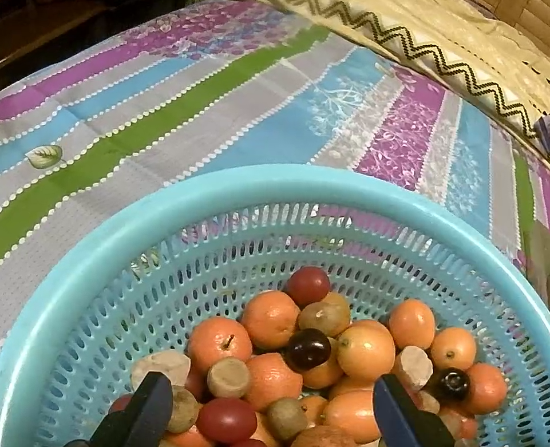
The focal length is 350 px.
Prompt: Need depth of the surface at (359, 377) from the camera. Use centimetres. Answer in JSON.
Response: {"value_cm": 19.7}

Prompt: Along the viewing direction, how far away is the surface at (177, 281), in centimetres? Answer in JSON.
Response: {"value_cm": 20.0}

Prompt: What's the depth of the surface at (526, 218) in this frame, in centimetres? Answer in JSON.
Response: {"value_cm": 44.2}

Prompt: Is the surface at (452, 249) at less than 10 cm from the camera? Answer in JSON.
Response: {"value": false}

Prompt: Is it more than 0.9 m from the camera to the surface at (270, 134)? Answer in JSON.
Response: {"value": false}

